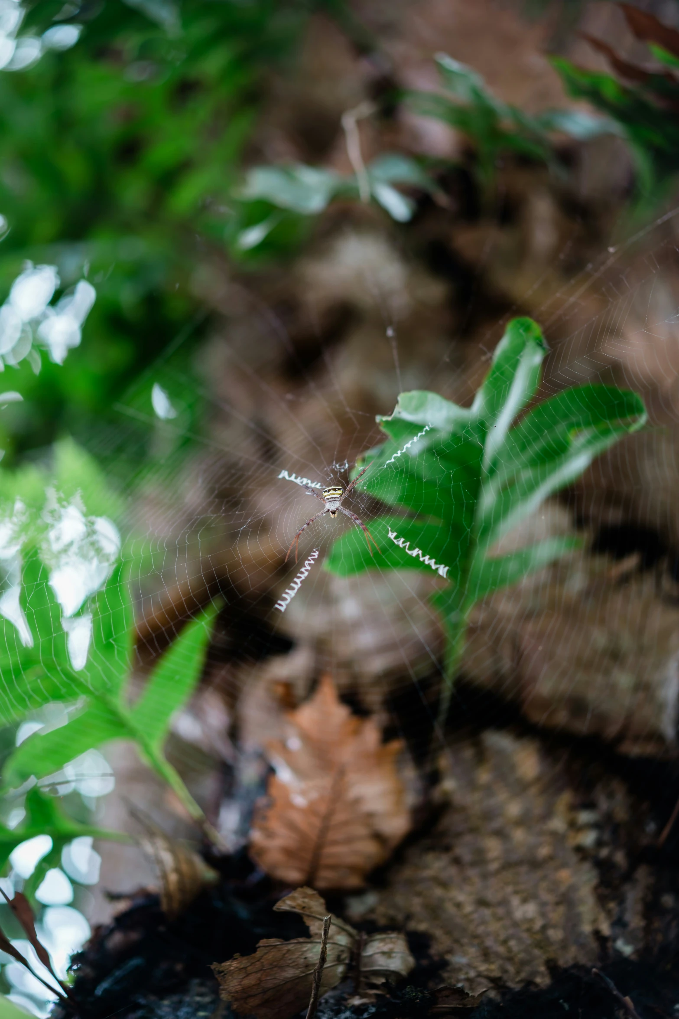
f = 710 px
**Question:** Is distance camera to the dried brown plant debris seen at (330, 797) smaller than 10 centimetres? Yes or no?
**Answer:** No.

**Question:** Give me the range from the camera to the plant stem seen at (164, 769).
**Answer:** 27.3 centimetres.

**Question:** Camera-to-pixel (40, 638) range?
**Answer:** 26.4 centimetres.

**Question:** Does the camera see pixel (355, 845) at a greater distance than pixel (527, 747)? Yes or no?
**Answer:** No.

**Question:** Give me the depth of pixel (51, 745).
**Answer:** 27.2 centimetres.

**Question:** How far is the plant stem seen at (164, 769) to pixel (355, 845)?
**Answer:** 7.9 centimetres.

